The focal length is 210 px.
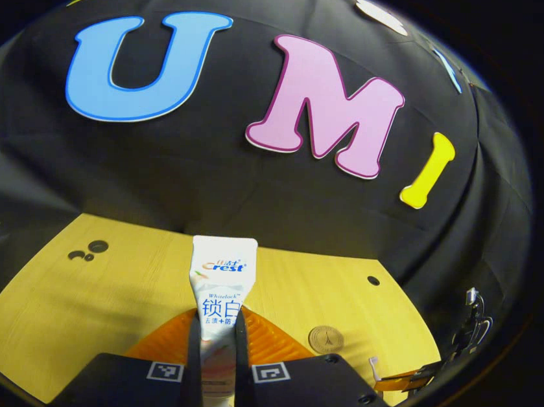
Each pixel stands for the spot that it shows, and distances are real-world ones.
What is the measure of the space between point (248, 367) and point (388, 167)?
589mm

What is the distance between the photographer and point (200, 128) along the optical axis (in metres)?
0.356

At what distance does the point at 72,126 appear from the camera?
25.5 cm

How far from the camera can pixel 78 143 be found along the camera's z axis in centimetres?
28.4

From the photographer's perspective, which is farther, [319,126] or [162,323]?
[319,126]

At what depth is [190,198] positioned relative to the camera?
45.2cm

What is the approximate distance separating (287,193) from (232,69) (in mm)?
330

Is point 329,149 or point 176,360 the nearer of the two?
point 176,360

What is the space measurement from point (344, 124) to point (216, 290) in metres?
0.444

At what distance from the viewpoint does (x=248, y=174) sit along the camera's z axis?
44.2 cm

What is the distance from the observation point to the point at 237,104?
1.135 feet

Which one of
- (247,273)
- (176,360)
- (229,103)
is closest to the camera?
(176,360)

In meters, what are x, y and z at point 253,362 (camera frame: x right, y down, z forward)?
(-0.002, 0.080, 0.067)

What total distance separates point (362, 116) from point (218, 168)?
1.171ft

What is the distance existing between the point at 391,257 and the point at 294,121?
775 millimetres

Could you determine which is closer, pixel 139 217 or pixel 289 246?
pixel 139 217

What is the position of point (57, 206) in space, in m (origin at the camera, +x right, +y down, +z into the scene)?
(-0.583, -0.008, 0.344)

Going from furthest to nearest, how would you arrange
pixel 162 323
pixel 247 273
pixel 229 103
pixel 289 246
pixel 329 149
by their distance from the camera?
1. pixel 289 246
2. pixel 329 149
3. pixel 229 103
4. pixel 162 323
5. pixel 247 273

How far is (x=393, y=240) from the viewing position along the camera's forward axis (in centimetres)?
71.3

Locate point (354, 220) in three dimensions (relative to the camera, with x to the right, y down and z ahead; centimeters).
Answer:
(25.3, 5.4, 59.6)

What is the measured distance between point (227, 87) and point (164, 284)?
46.0cm

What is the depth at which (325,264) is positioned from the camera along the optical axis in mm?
629

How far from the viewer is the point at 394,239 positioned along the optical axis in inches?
27.81
